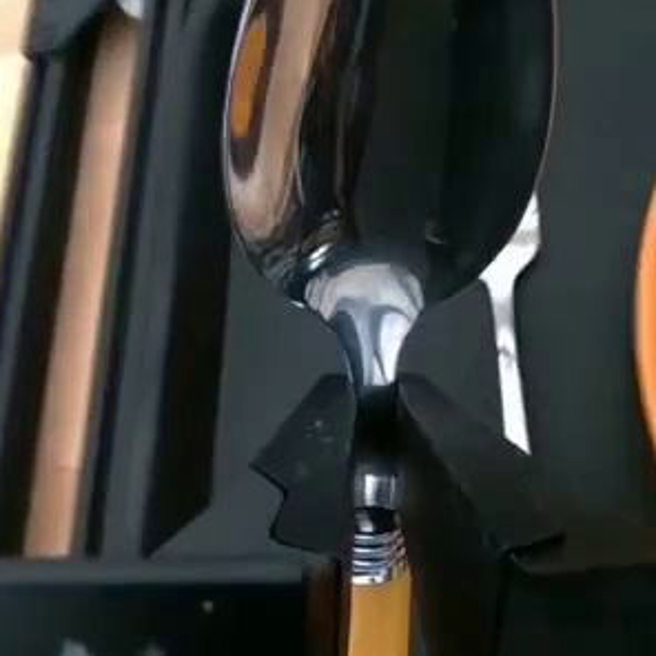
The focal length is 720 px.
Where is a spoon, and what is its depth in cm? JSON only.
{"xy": [386, 114], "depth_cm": 9.8}
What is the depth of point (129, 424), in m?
0.264
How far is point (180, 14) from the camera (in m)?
0.303
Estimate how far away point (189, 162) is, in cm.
28.2
